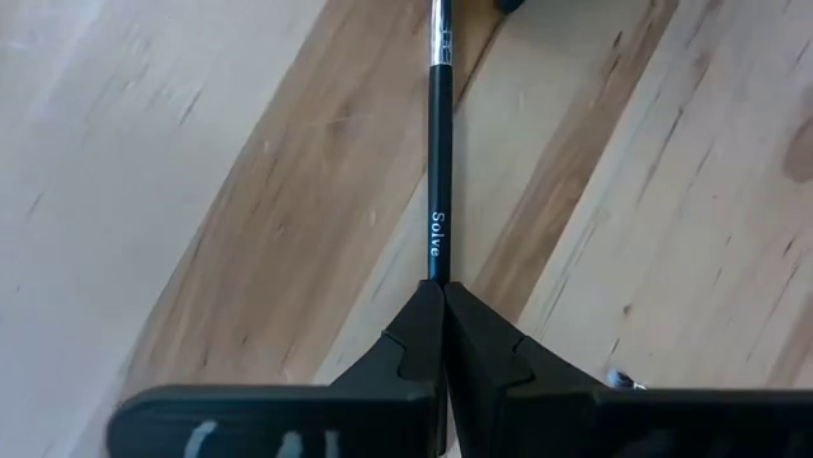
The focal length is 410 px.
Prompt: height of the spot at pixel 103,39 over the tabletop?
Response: 0 millimetres

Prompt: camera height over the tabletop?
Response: 110 millimetres

